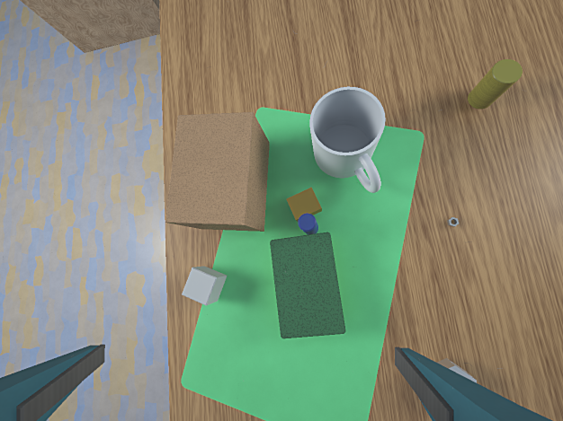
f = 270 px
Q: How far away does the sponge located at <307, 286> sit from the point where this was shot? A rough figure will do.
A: approx. 30 centimeters
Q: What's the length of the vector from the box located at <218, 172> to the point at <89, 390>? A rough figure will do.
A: approx. 136 centimeters
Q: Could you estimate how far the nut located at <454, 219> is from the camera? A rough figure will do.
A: approx. 31 centimeters
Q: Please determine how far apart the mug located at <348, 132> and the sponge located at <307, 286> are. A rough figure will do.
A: approx. 20 centimeters
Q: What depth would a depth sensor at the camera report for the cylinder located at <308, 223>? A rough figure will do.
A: approx. 27 centimeters
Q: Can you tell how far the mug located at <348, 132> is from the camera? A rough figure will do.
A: approx. 34 centimeters
